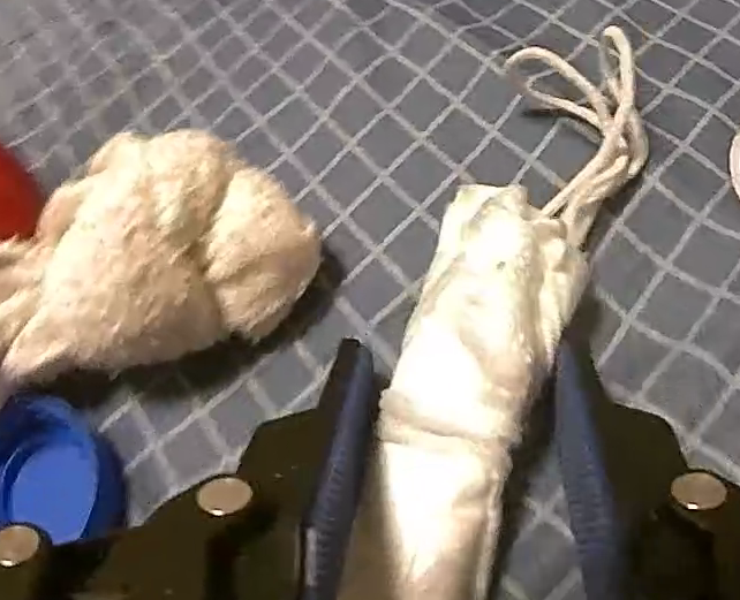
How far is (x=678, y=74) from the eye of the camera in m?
0.148

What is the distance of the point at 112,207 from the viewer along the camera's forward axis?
128mm

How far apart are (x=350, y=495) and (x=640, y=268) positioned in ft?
0.231

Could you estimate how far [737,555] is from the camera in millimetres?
66

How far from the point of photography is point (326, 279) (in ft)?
0.478

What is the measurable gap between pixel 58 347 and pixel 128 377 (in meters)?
0.021

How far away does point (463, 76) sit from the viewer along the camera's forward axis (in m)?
0.162

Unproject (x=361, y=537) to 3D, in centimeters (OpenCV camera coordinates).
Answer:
(-0.2, 3.6, 10.5)

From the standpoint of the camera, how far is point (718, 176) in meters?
0.133

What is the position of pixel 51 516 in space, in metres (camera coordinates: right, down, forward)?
(-0.068, 0.047, 0.135)

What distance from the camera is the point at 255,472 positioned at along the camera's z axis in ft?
0.300

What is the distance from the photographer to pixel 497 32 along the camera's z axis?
0.167m

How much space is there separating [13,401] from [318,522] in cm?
9.4

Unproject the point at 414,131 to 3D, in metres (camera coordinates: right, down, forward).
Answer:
(0.010, -0.038, 0.157)

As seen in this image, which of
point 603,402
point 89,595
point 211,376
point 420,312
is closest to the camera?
point 89,595

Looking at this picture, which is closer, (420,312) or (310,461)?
(310,461)

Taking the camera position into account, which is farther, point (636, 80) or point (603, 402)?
point (636, 80)

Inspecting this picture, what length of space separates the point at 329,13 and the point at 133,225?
9.3cm

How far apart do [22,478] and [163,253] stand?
2.48 inches

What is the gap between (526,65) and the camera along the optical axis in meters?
0.159

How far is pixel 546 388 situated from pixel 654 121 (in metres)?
0.068

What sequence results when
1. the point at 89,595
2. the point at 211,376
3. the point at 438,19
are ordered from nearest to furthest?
the point at 89,595 → the point at 211,376 → the point at 438,19

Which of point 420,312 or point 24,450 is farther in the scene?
point 24,450
